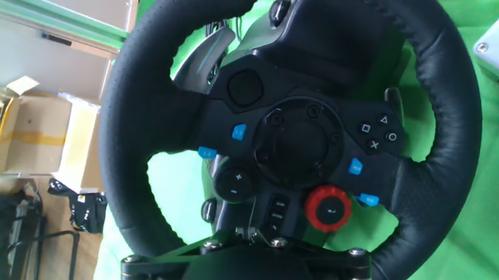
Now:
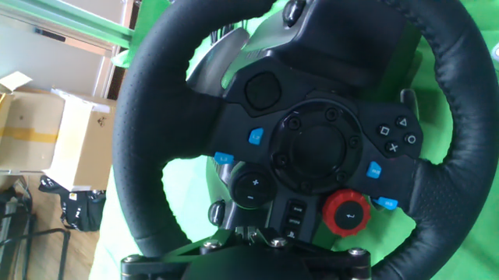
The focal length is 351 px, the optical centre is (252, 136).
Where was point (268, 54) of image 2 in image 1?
[254, 53]
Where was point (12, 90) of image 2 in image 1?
[19, 94]
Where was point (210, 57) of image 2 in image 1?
[196, 55]
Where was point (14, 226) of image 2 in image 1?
[25, 229]
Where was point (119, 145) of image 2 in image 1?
[104, 138]
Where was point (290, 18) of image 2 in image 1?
[276, 18]
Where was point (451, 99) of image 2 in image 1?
[432, 97]
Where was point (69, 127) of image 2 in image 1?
[76, 130]
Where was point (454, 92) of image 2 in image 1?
[435, 91]
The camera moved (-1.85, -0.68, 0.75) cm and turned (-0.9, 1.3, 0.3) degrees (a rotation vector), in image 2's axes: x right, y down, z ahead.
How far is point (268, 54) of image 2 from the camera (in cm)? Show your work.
In image 1: (254, 53)
Lens distortion: small
Corrected for the turn = (254, 53) rotated by (0.9, -1.3, -0.3) degrees = (246, 47)
Disparity in x = 246 - 268 = -22 px
Pixels from centre = 246 - 252 = -6 px
Depth = (focal length * move right - pixels from centre * move ahead) / disparity = (351 * (-1.85) - (-6) * 0.75) / (-22) = (-649.35 - (-4.5)) / (-22) = -644.85 / (-22) = 29.3 cm
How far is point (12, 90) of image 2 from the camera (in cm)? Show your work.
In image 1: (19, 94)
Lens distortion: small
Corrected for the turn = (19, 94) rotated by (0.9, -1.3, -0.3) degrees = (7, 89)
Disparity in x = 7 - 12 = -5 px, too small to triangulate
Depth: about 161.0 cm
